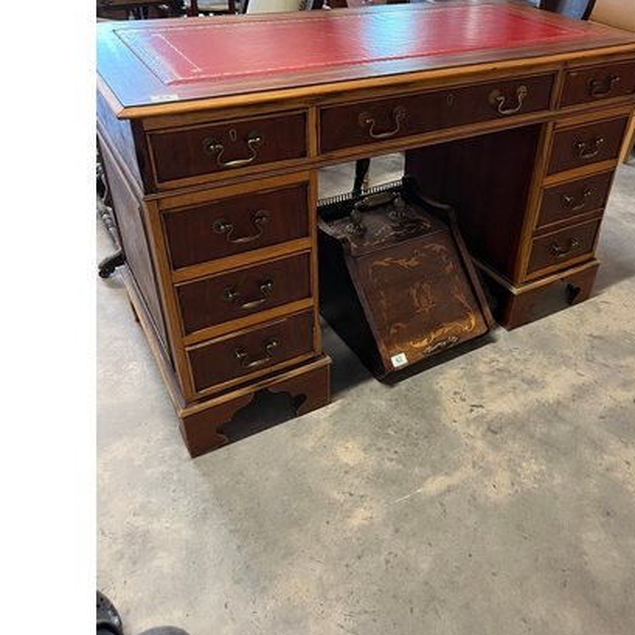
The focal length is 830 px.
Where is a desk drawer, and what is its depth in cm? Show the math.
Pixel: (432, 111)
Opposite edges: (320, 132), (550, 89)
Span in the image = sqrt((550 - 320)^2 + (132 - 89)^2) = 234 px
Actual span ≈ 48.4 cm
Depth = focal length * actual span / span in the image = 830 * 48.4 / 234 = 171.7 cm
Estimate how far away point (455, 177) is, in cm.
230.5
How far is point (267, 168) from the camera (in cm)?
158.0
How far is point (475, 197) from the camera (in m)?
2.257
